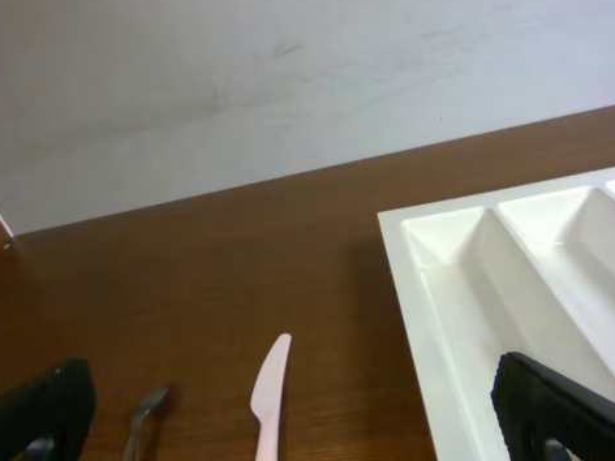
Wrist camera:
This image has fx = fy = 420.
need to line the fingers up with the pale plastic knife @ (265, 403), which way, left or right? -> Left.
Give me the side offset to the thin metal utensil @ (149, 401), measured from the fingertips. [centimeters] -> 10.8 cm left.
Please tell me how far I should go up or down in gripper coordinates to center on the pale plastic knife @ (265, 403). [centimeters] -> 16.4 cm down.
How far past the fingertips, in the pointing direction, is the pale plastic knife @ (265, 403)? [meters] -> 0.137 m.
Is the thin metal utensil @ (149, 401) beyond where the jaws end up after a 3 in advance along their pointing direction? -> Yes.
